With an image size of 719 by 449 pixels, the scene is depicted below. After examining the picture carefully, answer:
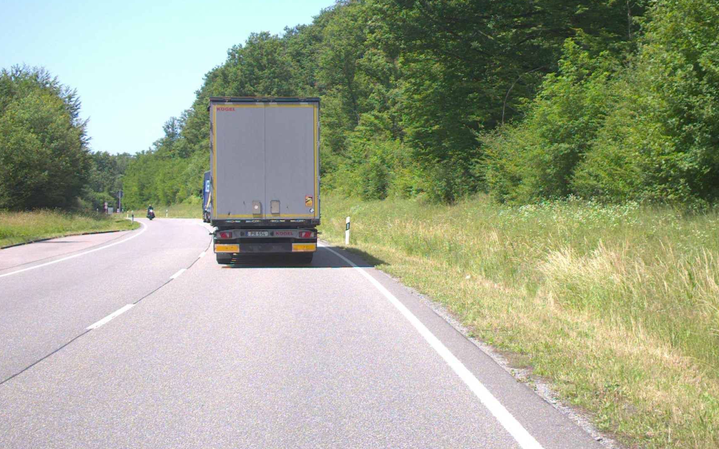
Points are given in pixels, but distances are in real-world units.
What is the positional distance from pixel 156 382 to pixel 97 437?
2765 millimetres

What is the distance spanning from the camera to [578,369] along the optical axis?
1292cm

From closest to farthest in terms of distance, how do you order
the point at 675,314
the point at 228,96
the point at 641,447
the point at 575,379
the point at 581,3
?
the point at 641,447 → the point at 575,379 → the point at 675,314 → the point at 228,96 → the point at 581,3

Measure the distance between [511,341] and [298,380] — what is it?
386 cm

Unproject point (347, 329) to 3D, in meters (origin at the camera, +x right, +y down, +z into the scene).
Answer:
(-0.14, 1.24, 16.85)

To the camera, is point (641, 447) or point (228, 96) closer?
point (641, 447)

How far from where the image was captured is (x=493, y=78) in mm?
74705

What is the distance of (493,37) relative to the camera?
75656mm

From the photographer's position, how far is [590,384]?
11.8 metres

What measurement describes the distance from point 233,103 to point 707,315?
18813 millimetres

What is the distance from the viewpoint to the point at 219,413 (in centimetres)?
1024

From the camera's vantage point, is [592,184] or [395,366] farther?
[592,184]

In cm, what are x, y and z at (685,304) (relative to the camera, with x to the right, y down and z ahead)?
(377, 92, 1653)

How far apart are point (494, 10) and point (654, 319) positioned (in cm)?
5576

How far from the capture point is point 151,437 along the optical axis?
922 centimetres

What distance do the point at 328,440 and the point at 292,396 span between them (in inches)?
83.4

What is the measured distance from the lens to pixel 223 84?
32.1 metres

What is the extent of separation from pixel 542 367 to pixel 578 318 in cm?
584

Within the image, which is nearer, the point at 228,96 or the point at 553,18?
the point at 228,96

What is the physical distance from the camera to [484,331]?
16.6 meters

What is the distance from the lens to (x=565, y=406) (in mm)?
10655

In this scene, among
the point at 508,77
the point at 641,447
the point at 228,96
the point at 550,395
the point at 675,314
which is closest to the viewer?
the point at 641,447

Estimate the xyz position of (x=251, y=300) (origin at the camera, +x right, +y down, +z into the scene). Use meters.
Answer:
(-1.66, 1.16, 21.91)
